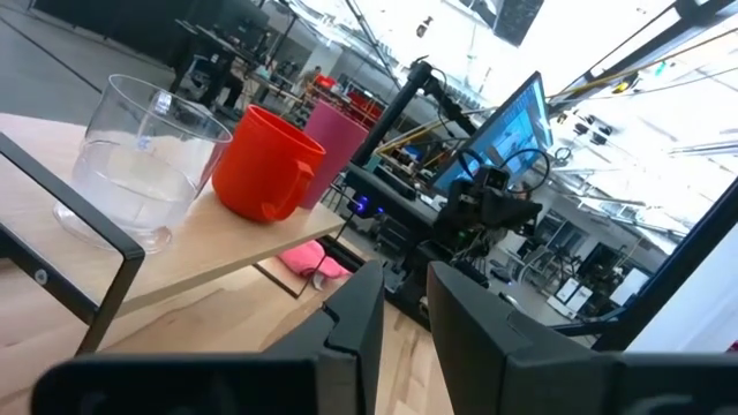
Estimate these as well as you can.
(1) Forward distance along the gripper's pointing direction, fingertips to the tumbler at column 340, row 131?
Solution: I'd say 40.1 cm.
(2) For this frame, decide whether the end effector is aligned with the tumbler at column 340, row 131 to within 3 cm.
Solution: no
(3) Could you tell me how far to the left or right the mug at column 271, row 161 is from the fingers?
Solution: Close to 10.5 cm to the left.
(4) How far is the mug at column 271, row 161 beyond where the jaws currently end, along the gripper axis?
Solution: It's 24.5 cm.
